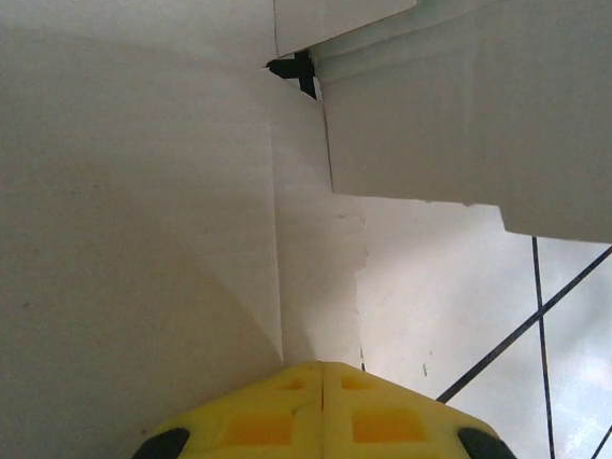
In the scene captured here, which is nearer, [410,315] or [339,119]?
[339,119]

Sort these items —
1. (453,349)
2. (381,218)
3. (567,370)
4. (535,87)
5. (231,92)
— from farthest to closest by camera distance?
1. (567,370)
2. (453,349)
3. (381,218)
4. (231,92)
5. (535,87)

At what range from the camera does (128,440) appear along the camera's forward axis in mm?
73

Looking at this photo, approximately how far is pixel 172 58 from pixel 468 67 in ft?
0.164

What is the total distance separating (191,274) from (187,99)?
1.25 inches

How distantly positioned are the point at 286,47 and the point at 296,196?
0.031 meters

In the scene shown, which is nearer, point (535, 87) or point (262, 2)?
point (535, 87)

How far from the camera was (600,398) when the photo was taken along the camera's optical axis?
0.218 metres

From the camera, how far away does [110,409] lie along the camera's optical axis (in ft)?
0.233

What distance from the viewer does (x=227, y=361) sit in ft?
0.276

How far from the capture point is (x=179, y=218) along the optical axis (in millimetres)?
77

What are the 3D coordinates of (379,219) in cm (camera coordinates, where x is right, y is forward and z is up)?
(1.9, 10.9, 0.3)

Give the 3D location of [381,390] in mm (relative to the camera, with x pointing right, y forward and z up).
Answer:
(13, 76, -29)

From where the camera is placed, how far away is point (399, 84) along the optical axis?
78 millimetres

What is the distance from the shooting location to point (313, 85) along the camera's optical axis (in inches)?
3.69

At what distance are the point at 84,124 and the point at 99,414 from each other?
47 mm

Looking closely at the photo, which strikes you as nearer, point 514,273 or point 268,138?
point 268,138

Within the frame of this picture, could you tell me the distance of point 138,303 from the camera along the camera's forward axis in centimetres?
7.3

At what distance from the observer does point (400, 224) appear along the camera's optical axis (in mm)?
114

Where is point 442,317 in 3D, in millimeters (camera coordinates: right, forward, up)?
(41, 128, -26)

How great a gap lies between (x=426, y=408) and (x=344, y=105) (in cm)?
6.0

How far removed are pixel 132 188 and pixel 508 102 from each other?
6.1 centimetres

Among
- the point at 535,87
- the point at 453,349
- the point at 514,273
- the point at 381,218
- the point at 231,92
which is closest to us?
the point at 535,87
